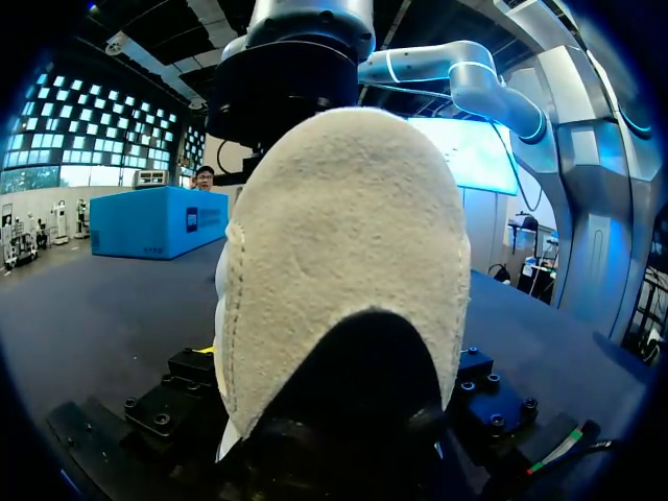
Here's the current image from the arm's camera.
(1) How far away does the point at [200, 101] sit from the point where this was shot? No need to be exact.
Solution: That's 3871 millimetres.
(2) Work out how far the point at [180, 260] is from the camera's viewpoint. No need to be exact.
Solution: 348 millimetres.
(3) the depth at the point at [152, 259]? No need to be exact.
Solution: About 332 millimetres.
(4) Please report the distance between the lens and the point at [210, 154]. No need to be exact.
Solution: Estimated at 2161 millimetres.
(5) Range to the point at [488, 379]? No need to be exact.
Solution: 70 millimetres or so.
